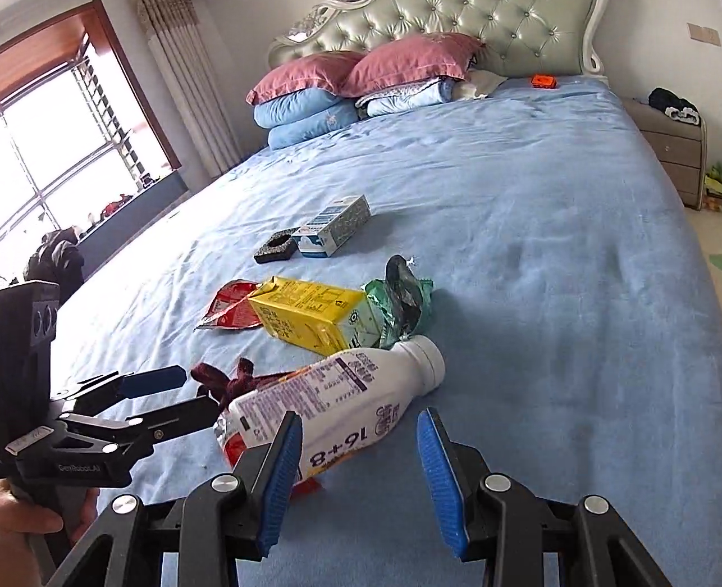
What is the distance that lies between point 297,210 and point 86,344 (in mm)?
569

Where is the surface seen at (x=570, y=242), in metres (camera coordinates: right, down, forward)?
(0.214, -0.058, 0.306)

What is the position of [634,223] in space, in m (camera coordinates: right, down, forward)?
(0.309, -0.091, 0.296)

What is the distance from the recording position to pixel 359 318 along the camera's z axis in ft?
0.861

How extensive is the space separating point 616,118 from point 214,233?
1.057 metres

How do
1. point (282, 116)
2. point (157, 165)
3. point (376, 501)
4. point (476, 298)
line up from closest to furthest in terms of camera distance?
point (376, 501)
point (476, 298)
point (282, 116)
point (157, 165)

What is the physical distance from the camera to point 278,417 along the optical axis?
0.168 metres

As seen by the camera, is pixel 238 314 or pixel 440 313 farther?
pixel 238 314

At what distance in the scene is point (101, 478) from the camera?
0.351 ft

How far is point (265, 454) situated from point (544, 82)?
59.86 inches

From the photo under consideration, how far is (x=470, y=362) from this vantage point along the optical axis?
237 mm

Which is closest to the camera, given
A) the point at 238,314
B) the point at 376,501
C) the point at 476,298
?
the point at 376,501

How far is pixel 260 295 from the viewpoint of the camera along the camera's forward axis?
0.318m

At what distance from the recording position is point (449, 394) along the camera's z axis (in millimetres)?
221

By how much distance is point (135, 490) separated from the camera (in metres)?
0.230

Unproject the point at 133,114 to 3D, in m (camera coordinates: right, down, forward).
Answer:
(-1.618, -1.355, 1.855)

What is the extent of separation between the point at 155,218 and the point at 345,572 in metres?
2.352

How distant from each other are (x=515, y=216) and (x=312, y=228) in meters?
0.255

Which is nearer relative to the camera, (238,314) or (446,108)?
(238,314)

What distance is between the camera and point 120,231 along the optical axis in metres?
1.779

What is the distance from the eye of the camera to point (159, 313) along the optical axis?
532 millimetres

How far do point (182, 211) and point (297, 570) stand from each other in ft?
5.096

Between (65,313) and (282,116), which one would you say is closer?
(65,313)
